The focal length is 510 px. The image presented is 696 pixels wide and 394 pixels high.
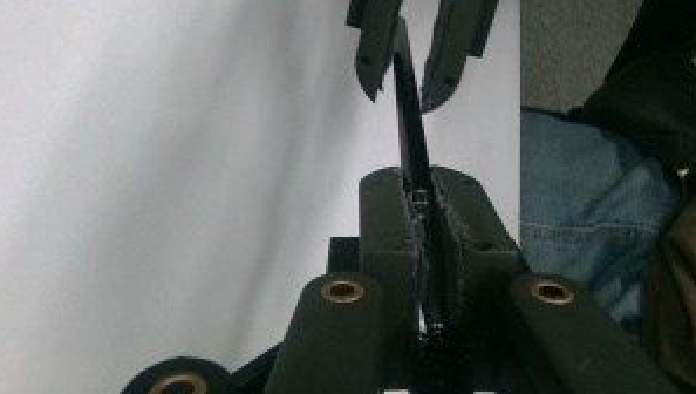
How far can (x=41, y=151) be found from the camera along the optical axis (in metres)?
0.214

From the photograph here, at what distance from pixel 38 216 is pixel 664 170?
366 mm

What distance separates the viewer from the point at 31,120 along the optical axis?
219 millimetres

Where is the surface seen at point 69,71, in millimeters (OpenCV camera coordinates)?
(-124, -56, 230)

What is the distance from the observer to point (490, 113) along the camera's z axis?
244 mm

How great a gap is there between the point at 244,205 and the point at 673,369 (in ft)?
0.767

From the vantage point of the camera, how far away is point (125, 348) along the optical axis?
189 mm

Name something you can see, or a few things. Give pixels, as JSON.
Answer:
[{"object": "flat handle", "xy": [411, 127]}]

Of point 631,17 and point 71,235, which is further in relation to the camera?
point 631,17

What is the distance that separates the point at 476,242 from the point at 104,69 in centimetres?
21.0

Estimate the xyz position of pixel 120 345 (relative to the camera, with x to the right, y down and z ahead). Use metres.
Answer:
(-0.082, 0.054, 0.189)

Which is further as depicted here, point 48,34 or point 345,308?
point 48,34

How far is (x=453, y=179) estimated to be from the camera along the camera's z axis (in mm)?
113

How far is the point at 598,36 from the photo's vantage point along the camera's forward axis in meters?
1.116

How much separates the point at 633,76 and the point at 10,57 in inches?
17.04

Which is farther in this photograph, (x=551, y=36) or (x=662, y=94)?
(x=551, y=36)

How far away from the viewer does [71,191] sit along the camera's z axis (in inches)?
8.23

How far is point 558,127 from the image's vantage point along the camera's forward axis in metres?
0.370
